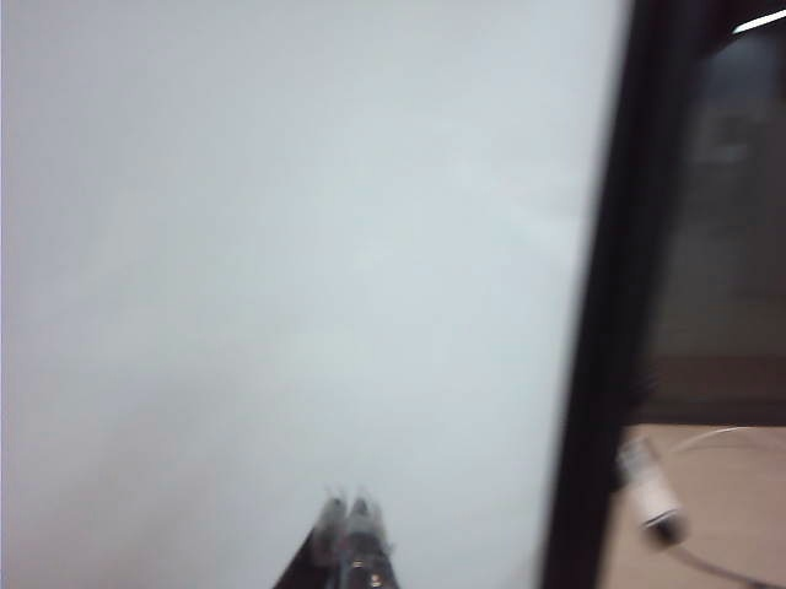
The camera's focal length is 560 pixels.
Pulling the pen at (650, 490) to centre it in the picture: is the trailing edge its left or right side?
right
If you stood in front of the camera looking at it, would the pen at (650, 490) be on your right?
no
